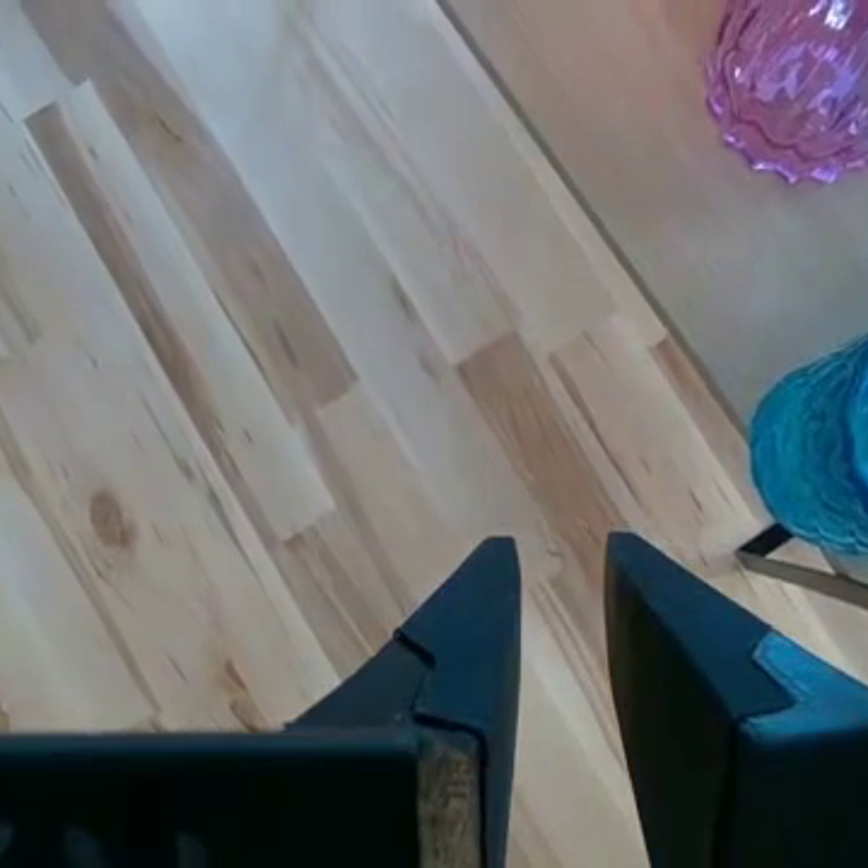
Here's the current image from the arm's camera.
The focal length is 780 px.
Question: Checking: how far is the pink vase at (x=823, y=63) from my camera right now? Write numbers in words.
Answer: eight inches

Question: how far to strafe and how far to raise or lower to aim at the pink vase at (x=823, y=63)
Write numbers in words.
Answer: three inches right / three inches up

